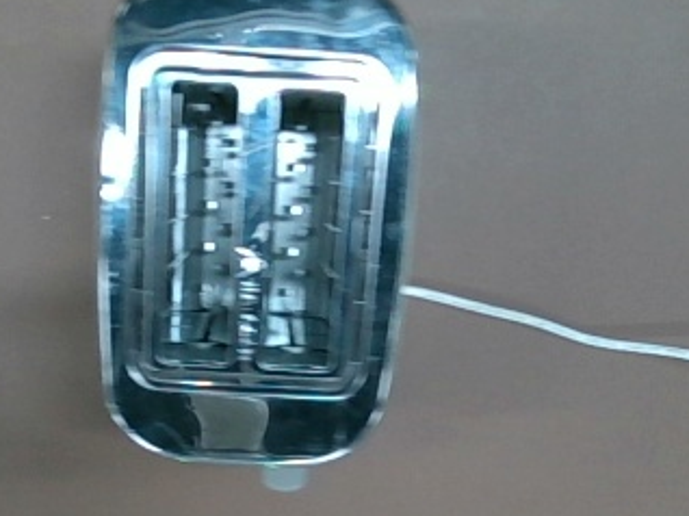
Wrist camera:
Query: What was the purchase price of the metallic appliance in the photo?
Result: The purchase price cannot be determined from the photo.
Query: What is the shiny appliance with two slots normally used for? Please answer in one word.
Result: Toasting
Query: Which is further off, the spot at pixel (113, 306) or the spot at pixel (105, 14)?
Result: The more distant is the spot at pixel (105, 14).
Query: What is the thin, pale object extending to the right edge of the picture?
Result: A white power cord
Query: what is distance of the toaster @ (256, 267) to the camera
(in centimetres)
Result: Maybe 42.3 cm.
